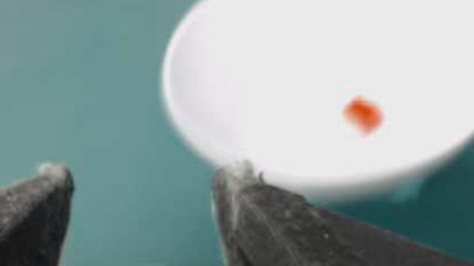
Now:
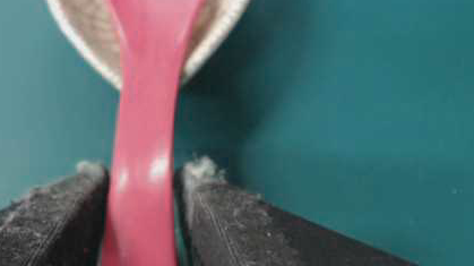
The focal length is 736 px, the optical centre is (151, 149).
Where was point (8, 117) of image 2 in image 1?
out of view
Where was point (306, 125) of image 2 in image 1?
out of view
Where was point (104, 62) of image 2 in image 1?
out of view
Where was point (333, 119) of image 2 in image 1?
out of view
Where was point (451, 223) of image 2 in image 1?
out of view
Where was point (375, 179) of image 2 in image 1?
out of view
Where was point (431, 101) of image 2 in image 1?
out of view
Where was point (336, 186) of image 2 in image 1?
out of view
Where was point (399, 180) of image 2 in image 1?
out of view
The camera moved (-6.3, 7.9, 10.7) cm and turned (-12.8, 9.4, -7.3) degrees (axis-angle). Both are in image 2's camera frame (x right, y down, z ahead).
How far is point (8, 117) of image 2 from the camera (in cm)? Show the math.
In image 1: out of view, so can't triangulate
Depth ≈ 20.7 cm
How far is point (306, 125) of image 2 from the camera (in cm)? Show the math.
In image 1: out of view, so can't triangulate
Depth ≈ 20.0 cm
